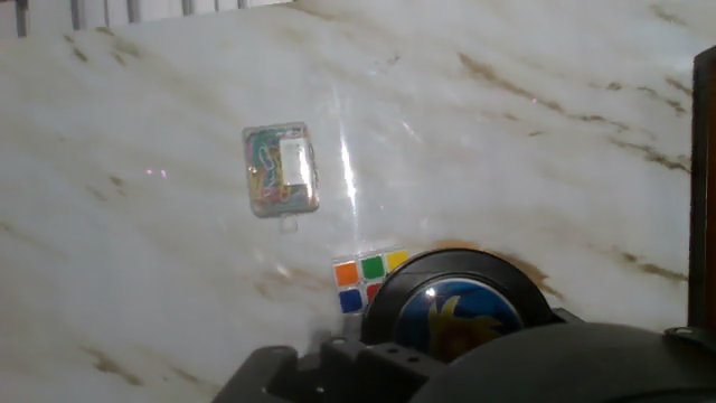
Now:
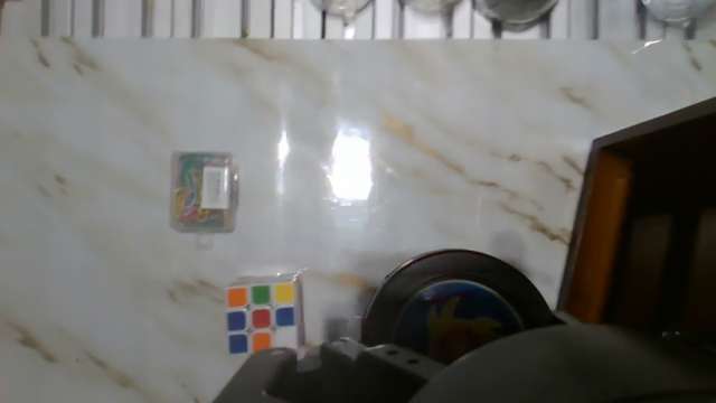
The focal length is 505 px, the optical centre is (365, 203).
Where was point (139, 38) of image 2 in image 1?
[181, 17]
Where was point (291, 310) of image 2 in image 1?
hidden
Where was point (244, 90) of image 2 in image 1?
[306, 53]
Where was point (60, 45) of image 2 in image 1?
[97, 36]
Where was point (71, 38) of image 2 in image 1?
[107, 27]
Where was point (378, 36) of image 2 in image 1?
out of view
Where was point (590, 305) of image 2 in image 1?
out of view
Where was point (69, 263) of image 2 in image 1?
[142, 271]
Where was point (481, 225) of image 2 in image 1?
[589, 164]
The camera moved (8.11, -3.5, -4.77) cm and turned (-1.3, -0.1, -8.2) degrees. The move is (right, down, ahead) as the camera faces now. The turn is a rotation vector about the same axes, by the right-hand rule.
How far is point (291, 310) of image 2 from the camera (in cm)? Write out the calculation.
Match in image 1: hidden, so can't triangulate
Estimated depth ≈ 40.3 cm
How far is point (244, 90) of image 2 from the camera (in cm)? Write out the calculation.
Match in image 1: (306, 53)
Lens distortion: small
Without the rotation = (306, 53) rotated by (1.3, 0.1, 8.2) degrees = (329, 34)
Shift in x = 329 - 244 = 85 px
Pixels from centre = 329 - 365 = -36 px
Depth = (focal length × move right - pixels from centre × move ahead) / shift = (505 × 8.11 - (-36) × (-4.77)) / 85 = (4095.55 - 171.72) / 85 = 3923.83 / 85 = 46.2 cm
